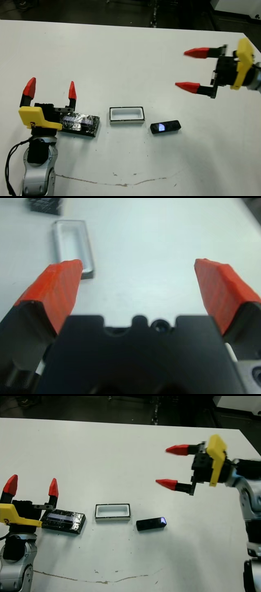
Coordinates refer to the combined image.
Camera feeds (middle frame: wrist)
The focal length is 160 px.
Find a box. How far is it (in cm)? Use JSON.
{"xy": [72, 246], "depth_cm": 26.7}
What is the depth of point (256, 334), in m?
0.069
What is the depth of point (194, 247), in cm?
38.0
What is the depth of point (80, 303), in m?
0.233
